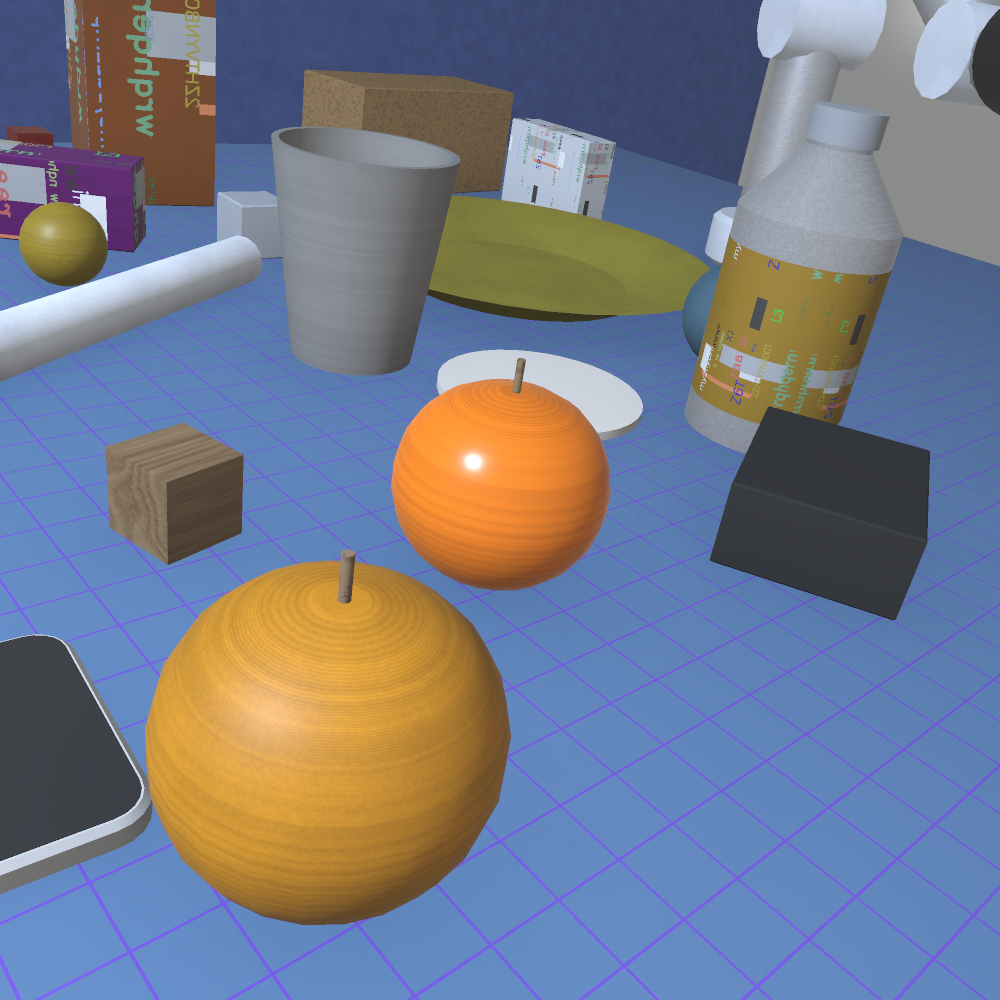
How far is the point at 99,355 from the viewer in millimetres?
424

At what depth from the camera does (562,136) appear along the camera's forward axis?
2.365ft

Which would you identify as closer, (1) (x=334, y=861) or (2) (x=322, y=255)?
(1) (x=334, y=861)

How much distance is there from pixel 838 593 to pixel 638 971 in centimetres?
17.1

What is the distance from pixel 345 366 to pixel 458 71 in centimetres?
397.3

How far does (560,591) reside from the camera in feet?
1.035

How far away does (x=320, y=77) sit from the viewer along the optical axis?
2.409ft

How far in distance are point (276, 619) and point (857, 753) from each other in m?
0.170

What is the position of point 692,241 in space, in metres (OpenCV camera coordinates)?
(0.152, -0.204, 0.784)

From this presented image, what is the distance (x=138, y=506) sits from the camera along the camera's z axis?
29.6 cm

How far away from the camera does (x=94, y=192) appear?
535 mm

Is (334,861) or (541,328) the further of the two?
(541,328)

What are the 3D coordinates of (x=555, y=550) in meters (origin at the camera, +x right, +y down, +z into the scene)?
(0.016, 0.014, 0.284)

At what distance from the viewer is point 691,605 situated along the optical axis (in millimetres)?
320

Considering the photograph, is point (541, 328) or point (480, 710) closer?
point (480, 710)

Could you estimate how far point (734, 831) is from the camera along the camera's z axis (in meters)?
0.236

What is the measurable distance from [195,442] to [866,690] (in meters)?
0.216
